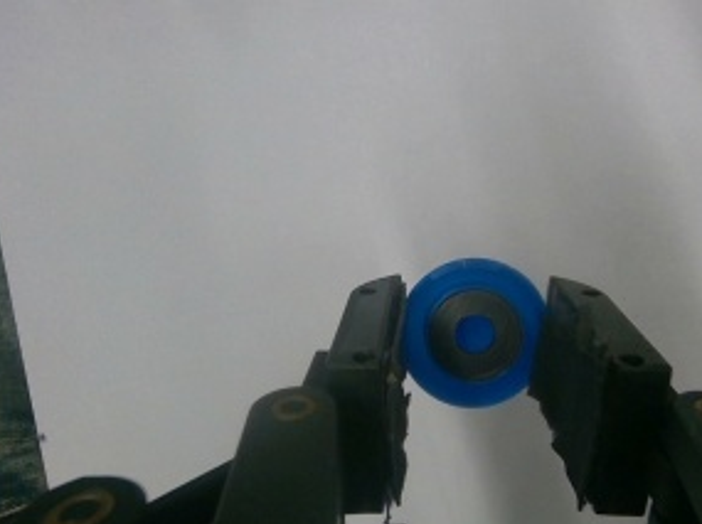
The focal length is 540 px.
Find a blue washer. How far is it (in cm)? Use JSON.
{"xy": [461, 276], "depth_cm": 10.1}
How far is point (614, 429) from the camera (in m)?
0.07
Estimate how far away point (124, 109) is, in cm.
19.4
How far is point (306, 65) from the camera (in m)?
0.20
